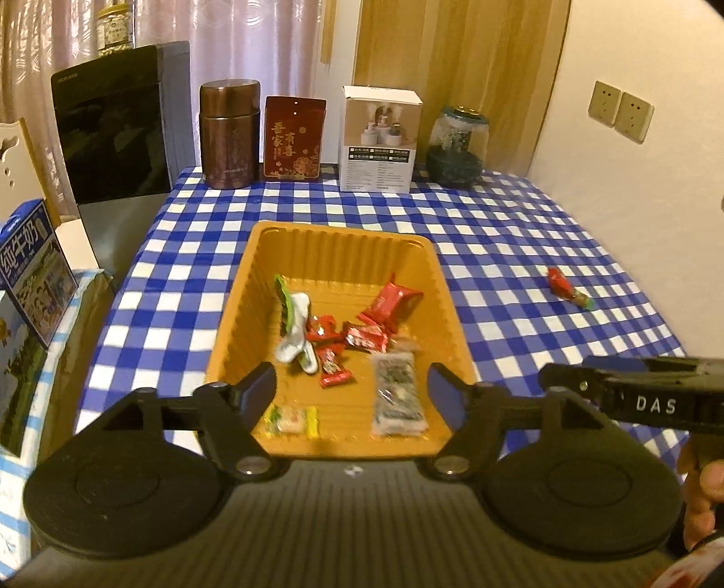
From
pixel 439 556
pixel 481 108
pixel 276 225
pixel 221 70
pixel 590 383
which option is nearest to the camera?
pixel 439 556

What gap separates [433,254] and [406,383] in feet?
0.533

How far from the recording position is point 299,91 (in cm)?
131.9

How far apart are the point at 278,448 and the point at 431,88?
0.713 metres

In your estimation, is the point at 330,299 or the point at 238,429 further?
the point at 330,299

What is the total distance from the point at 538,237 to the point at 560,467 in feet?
2.046

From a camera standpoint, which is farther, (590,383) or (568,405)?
(590,383)

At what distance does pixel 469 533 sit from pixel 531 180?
0.955m

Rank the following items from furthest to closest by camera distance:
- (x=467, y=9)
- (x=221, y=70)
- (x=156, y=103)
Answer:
1. (x=221, y=70)
2. (x=156, y=103)
3. (x=467, y=9)

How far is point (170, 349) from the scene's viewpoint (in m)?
0.312

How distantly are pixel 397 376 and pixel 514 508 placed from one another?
26.2 centimetres

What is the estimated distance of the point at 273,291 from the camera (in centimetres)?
38.7

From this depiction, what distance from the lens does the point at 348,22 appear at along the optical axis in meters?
0.583

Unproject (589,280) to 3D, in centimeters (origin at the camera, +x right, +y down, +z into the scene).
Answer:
(42.0, -1.1, 49.1)

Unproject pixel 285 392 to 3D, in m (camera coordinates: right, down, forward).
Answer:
(-0.062, 0.100, 0.301)

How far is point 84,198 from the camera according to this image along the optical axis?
0.672 metres

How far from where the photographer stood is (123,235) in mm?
767

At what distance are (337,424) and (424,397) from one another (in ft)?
0.280

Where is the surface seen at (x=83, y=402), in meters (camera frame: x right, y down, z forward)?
(-0.268, 0.116, 0.242)

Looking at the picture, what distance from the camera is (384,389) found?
0.956 feet

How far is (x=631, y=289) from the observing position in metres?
0.481

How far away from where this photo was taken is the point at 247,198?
0.557 m
